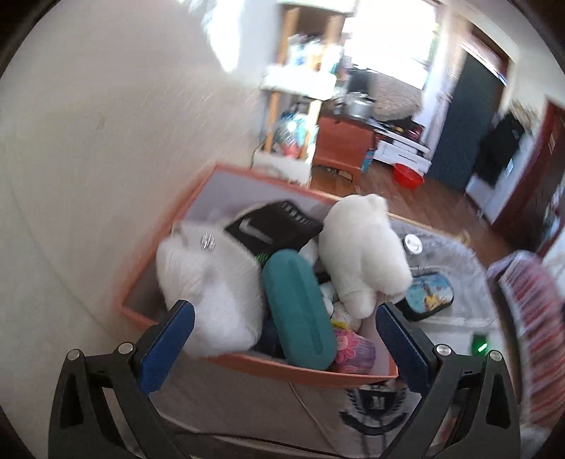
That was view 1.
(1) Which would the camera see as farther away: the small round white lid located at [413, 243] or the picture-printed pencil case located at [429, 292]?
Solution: small round white lid
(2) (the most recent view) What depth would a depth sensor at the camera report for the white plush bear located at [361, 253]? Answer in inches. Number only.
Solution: 12.8
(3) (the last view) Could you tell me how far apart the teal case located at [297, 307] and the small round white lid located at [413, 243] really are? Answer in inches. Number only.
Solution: 20.6
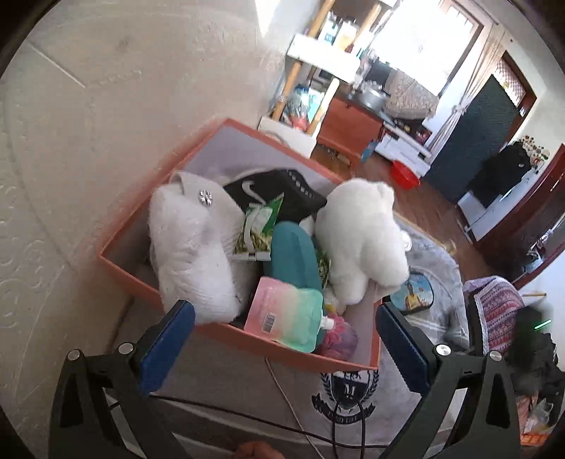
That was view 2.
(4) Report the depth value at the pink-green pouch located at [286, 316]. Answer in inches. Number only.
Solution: 8.7
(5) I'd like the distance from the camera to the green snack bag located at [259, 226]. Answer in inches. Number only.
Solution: 11.2
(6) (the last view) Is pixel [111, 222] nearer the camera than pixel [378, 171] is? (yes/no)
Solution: yes
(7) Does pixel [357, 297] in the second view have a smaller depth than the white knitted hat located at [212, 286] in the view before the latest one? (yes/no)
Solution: no
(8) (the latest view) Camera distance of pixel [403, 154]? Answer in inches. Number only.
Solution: 89.5
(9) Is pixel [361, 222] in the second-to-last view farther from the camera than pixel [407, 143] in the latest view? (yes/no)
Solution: no
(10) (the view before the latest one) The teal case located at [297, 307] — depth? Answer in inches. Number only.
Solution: 10.8
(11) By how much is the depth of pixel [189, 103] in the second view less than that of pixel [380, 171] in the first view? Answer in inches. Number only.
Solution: 78.0
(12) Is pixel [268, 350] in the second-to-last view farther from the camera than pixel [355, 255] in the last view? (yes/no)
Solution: no
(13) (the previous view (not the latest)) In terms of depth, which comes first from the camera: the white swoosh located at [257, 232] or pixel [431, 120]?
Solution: white swoosh located at [257, 232]
